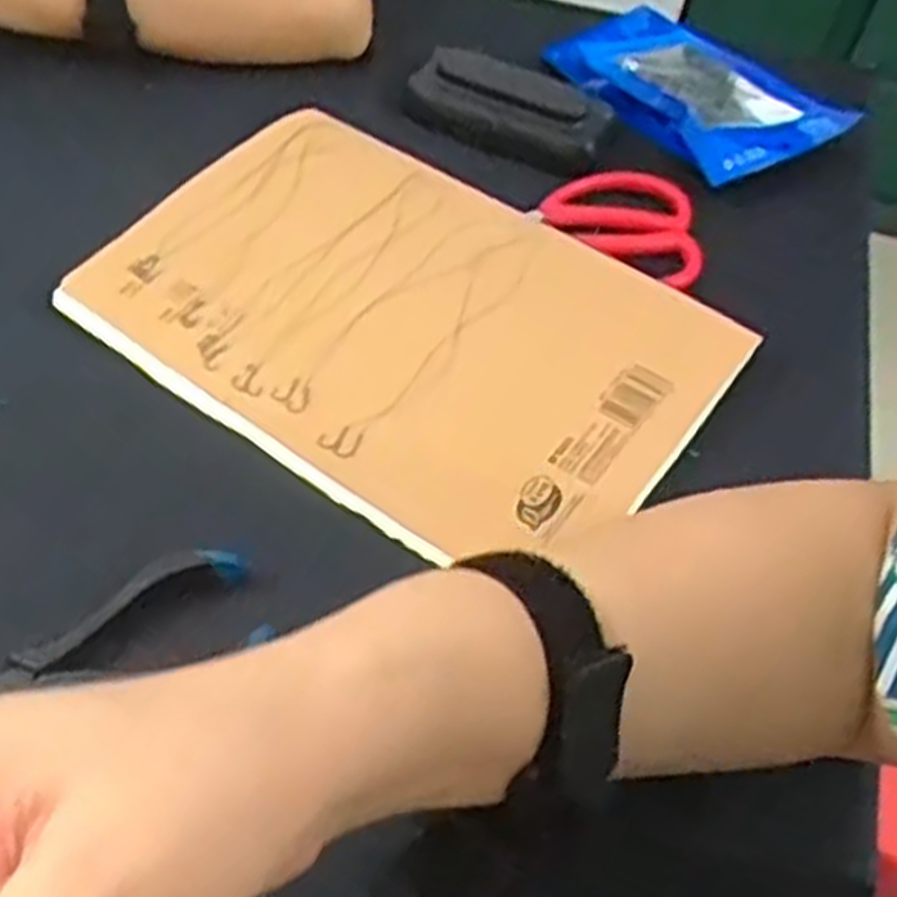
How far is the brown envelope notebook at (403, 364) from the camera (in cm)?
49.4
